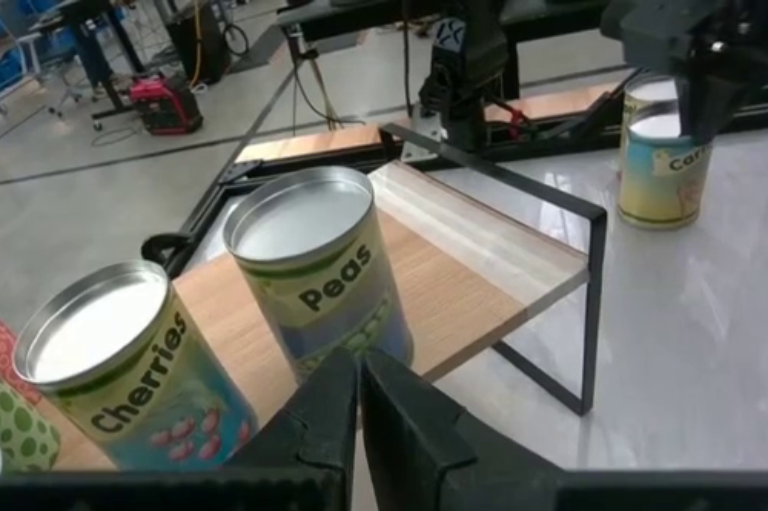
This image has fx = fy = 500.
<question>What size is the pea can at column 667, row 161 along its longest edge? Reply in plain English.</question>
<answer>About 0.112 metres.</answer>
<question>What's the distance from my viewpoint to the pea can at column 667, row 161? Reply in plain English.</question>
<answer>Around 0.424 metres.</answer>
